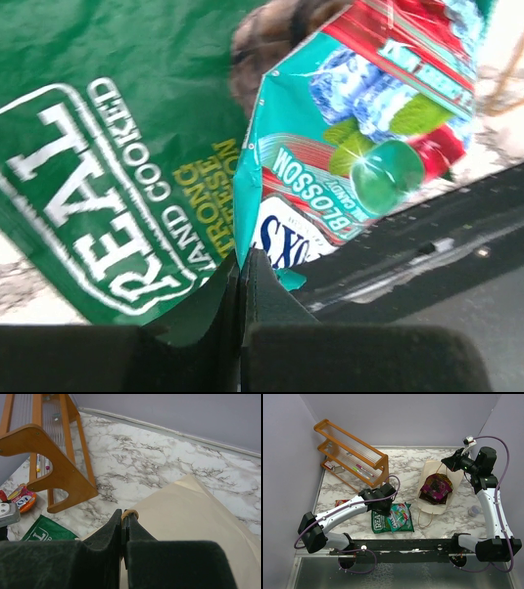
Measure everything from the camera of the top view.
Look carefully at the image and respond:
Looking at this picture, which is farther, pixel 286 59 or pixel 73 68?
pixel 73 68

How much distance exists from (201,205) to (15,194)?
0.09 metres

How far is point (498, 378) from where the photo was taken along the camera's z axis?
0.47 m

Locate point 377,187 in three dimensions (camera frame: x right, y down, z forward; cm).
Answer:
(4.7, -0.3, 15.7)

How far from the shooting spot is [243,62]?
198 millimetres

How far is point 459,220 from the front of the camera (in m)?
0.32

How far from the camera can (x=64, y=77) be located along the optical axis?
177 millimetres

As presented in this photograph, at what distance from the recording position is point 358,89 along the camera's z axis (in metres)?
0.14

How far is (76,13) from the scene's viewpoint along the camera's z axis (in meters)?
0.17

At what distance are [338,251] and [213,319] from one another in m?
0.24

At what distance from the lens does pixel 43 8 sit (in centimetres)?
17.0

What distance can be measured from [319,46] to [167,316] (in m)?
0.10

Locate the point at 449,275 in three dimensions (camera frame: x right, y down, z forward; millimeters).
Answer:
(174, 74, 352)

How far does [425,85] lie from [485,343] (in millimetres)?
402

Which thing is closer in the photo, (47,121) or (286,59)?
(286,59)

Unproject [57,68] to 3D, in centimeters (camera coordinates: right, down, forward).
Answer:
(-9.3, -5.8, 17.5)

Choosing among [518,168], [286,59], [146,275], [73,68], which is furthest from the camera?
[518,168]

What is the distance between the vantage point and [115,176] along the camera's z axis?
0.20 m

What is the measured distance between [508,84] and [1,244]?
1.163 feet

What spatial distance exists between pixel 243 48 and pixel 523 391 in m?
0.58

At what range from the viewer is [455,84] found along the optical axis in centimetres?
14.3

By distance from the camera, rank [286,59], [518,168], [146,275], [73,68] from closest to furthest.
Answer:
[286,59] → [73,68] → [146,275] → [518,168]

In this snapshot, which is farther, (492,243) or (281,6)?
(492,243)
